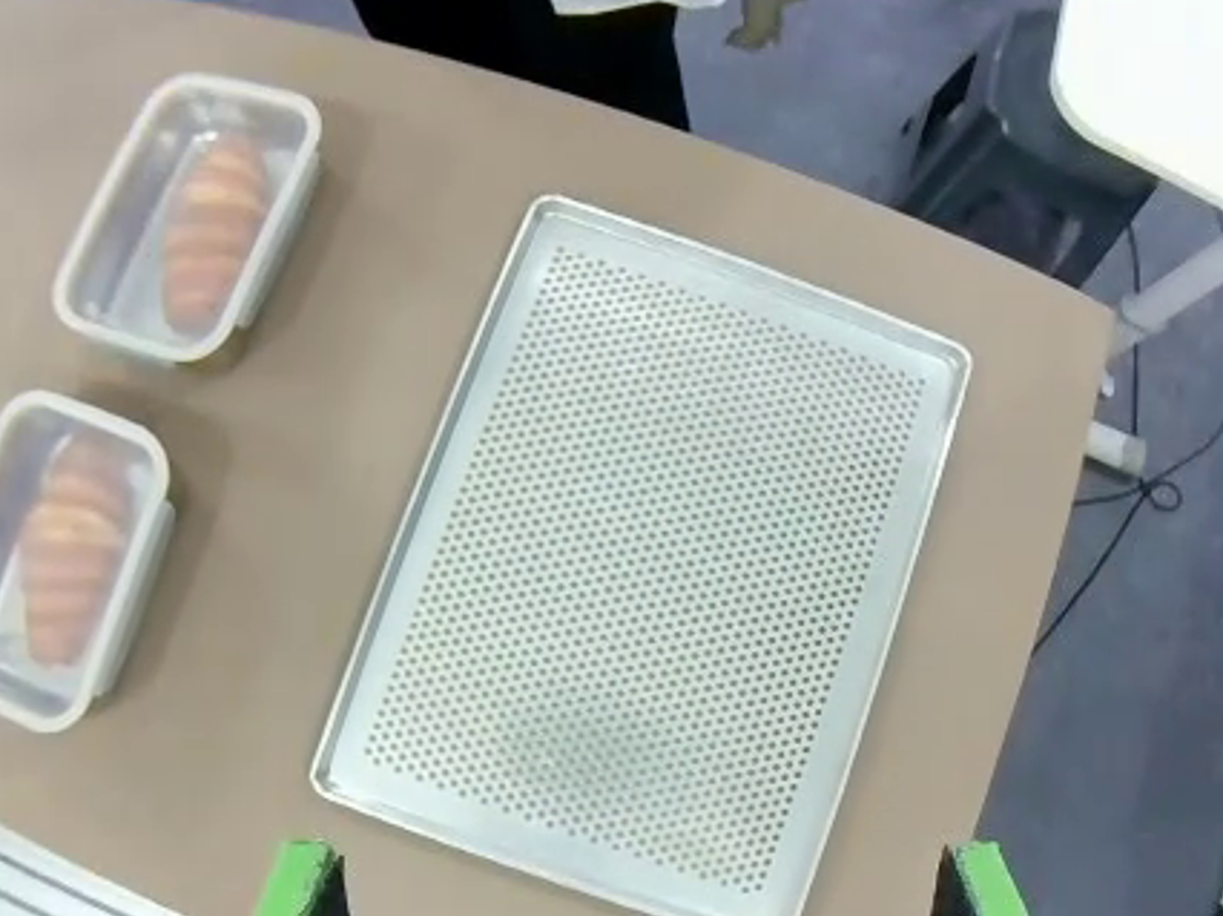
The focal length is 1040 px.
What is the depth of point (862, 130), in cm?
166.2
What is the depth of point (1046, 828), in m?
1.55
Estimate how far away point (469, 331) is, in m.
0.65
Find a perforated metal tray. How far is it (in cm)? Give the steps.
Pixel: (658, 590)
Edges: (542, 876), (763, 269)
Size in the image = √((763 − 542)² + (876 − 269)²) = 646 px
True size ≈ 41.0 cm
Depth = focal length × true size / size in the image = 1040 × 41.0 / 646 = 66.0 cm
